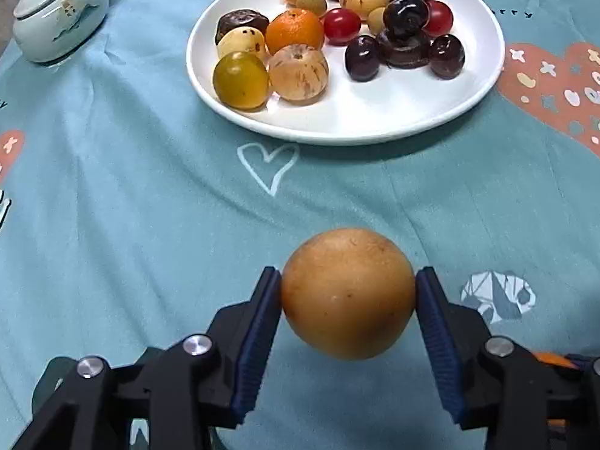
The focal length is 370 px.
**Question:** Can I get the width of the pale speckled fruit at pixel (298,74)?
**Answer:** Just about 4.0 centimeters.

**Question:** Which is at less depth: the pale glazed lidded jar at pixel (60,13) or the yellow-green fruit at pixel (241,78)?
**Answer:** The yellow-green fruit.

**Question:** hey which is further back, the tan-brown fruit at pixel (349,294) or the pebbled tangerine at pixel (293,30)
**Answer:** The pebbled tangerine, I'd say.

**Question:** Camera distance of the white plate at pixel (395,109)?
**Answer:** It's 25.7 centimeters away.

